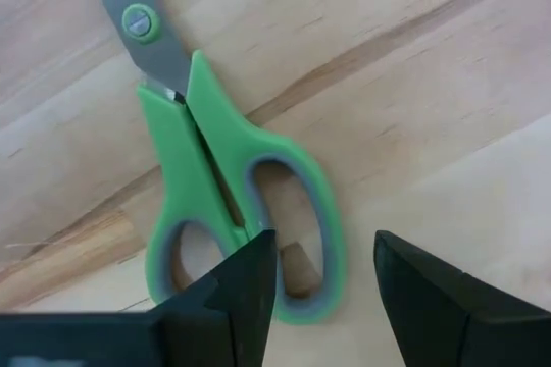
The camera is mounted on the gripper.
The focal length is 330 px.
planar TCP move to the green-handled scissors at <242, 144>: 0.028 m to the left and 0.031 m up
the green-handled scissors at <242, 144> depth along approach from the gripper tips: 0.010 m
